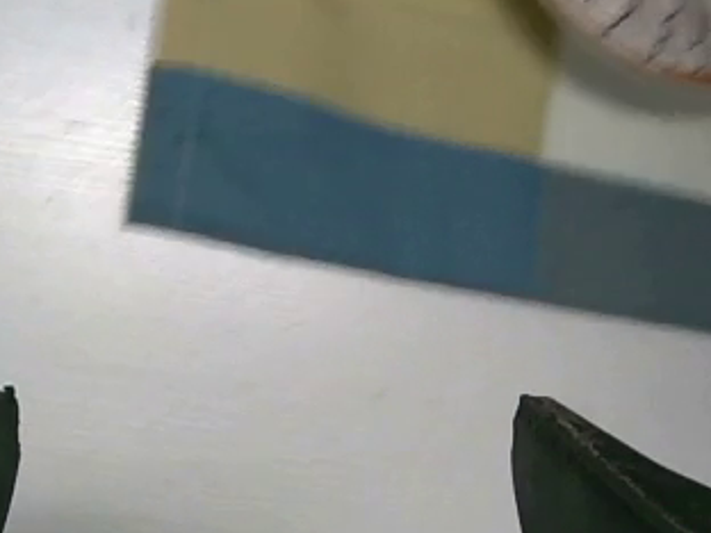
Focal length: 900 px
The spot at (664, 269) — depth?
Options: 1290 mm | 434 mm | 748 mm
434 mm

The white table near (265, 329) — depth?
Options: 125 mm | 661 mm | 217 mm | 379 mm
379 mm

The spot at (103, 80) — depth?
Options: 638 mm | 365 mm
365 mm

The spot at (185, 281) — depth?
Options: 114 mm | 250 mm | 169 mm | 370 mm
370 mm

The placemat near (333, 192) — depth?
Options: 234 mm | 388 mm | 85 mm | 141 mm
388 mm

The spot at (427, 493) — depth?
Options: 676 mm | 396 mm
396 mm

